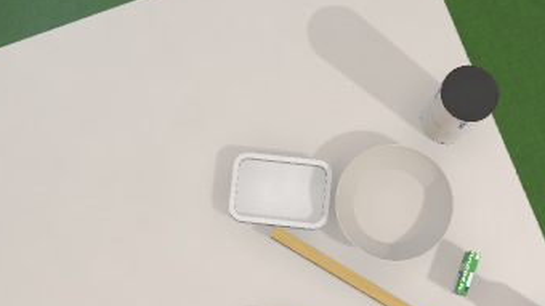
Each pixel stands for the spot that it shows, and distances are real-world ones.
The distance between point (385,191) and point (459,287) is 0.149 m.
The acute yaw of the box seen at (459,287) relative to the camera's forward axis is 16 degrees.
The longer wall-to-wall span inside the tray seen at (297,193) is 0.110 m.
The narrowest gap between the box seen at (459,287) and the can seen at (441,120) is 0.138 m.
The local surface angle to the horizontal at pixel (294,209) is 0 degrees.
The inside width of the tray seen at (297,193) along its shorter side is 0.073 m.
